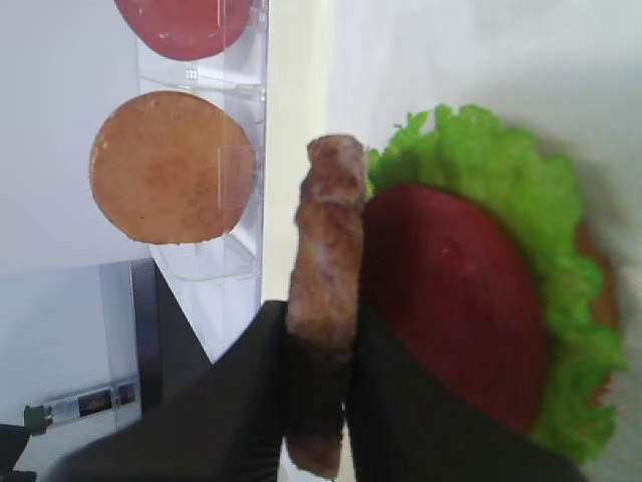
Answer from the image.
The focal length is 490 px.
Of the spot at (x=96, y=458) and the spot at (x=49, y=202), the camera is farther from the spot at (x=49, y=202).
The spot at (x=254, y=138) and the spot at (x=149, y=132) are 6 cm apart.
The scene depth at the spot at (x=149, y=132) is 29 cm.
The estimated distance from the spot at (x=96, y=458) to the spot at (x=328, y=296) is 5 cm.
In the comparison between the spot at (x=108, y=38) and the spot at (x=286, y=374), the closer to the camera is the spot at (x=286, y=374).
